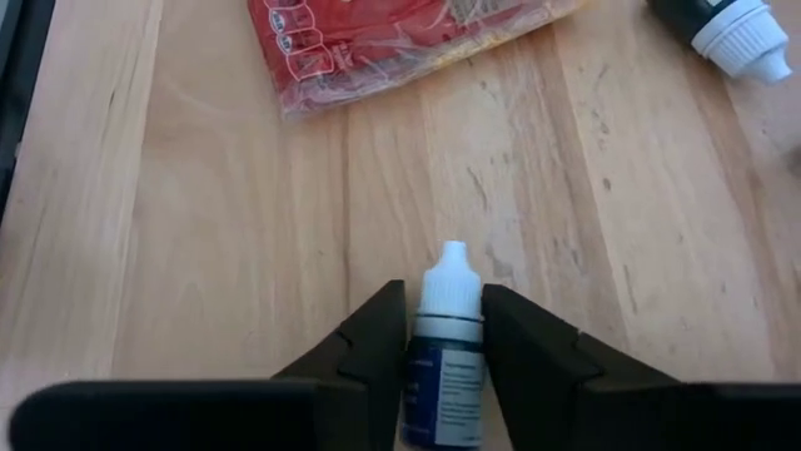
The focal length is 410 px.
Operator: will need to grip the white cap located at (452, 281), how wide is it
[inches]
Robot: 0.5 in
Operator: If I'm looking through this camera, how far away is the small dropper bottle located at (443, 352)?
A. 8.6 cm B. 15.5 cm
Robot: A. 8.6 cm
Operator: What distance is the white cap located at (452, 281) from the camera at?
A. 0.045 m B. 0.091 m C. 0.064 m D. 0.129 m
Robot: B. 0.091 m
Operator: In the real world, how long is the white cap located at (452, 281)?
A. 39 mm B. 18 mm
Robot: B. 18 mm
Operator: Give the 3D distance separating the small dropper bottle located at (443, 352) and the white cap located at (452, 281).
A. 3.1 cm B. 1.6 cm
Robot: B. 1.6 cm
